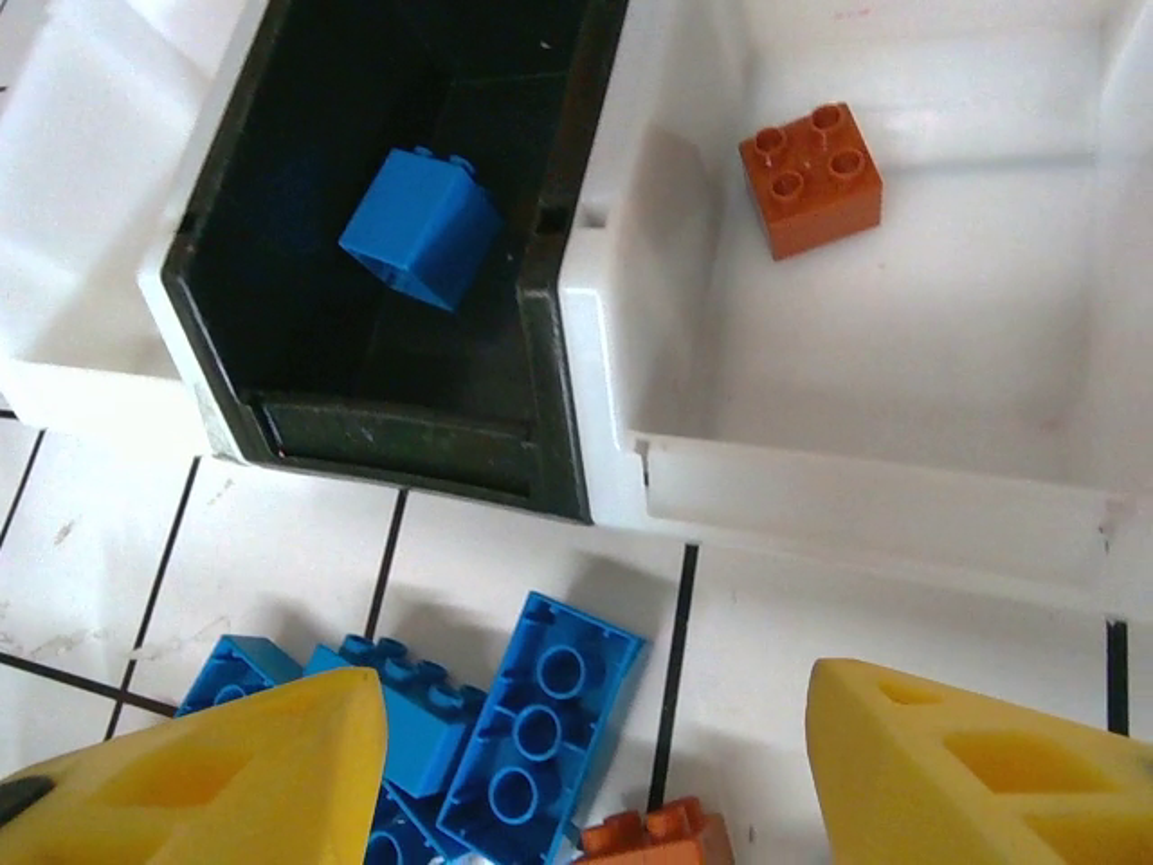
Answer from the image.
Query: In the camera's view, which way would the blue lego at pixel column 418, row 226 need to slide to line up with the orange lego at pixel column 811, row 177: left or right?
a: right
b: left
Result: a
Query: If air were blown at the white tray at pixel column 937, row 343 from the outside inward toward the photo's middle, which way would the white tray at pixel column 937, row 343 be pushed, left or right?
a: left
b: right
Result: a
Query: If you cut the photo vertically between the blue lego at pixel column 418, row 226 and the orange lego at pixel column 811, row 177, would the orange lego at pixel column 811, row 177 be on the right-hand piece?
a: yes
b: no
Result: a
